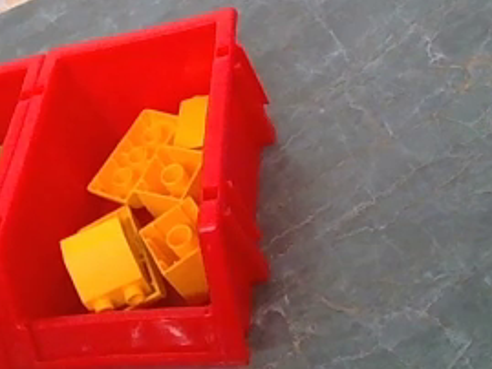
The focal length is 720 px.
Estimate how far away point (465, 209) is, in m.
0.351
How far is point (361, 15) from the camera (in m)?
0.463
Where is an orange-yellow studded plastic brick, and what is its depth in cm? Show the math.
Location: (152, 130)
Edges: (106, 197), (162, 114)
Size in pixels = √((162 − 106)² + (197 − 114)²) = 100 px
True size ≈ 5.9 cm
Depth = focal length × true size ÷ size in pixels = 720 × 5.9 ÷ 100 = 42.5 cm
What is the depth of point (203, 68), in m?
0.407
